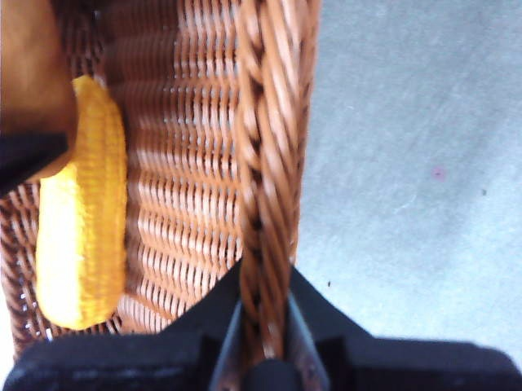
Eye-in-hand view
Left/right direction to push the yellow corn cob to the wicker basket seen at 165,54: right.
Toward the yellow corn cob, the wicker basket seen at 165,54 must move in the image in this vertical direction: down.
